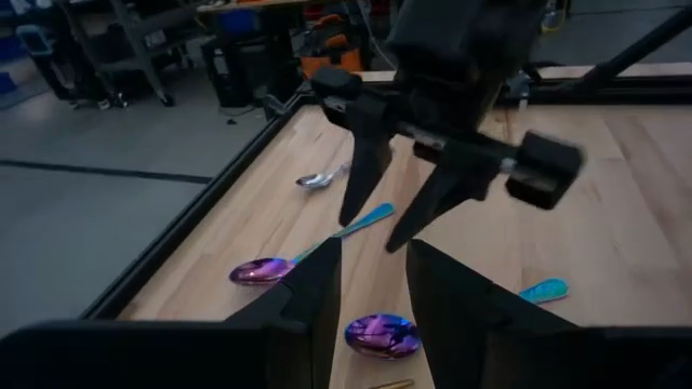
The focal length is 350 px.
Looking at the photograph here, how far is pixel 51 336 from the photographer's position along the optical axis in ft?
0.112

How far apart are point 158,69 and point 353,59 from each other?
7.320ft

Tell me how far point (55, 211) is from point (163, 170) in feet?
2.131

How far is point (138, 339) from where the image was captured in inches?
1.35

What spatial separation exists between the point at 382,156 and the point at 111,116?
3.859 meters

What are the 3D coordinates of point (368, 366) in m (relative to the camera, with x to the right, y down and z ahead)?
(0.016, 0.138, 0.285)

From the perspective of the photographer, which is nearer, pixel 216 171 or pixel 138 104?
pixel 216 171

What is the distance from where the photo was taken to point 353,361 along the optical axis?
11.43 inches

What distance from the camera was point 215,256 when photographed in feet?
1.340

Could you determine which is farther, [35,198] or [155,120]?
[155,120]

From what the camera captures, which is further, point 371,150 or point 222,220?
point 222,220

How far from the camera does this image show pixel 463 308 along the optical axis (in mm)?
68

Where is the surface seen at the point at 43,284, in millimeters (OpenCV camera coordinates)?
(-1426, 407, 1622)

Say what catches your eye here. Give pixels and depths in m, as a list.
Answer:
- iridescent purple spoon [263, 269]: 0.353 m
- silver spoon [315, 179]: 0.485 m

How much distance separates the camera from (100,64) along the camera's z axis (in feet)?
10.541

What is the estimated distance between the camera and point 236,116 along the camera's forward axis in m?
2.925

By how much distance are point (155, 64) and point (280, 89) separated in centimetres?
166.1

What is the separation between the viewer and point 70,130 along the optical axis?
3136 mm
